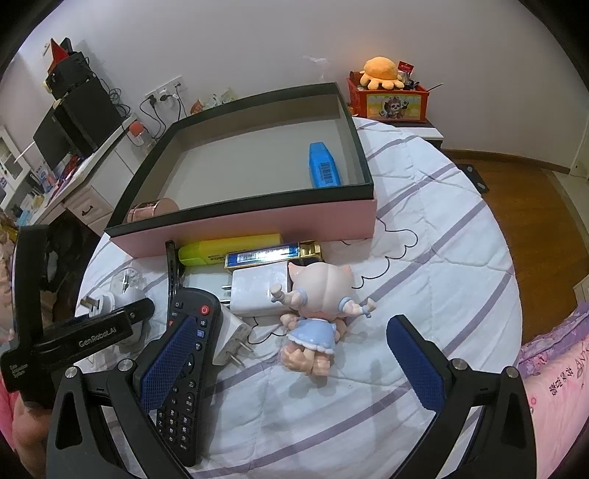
Depth comparison of point (x=109, y=300) and point (x=357, y=76): the farther is point (x=357, y=76).
In this image, the depth of point (x=287, y=142) is roughly 282 mm.
The depth of point (x=451, y=185) is 191 mm.
